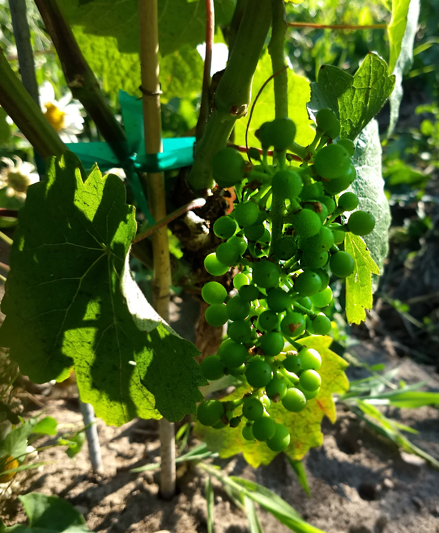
- how wide the unripe green grape located at (228,167) is? (Unit: mm) Number only.
= 11
- What's the physical length of the grape cluster? (Unit: mm) Number only.
= 101
- width of the reddish stem located at (169,218)? (Unit: mm) Number only.
= 2
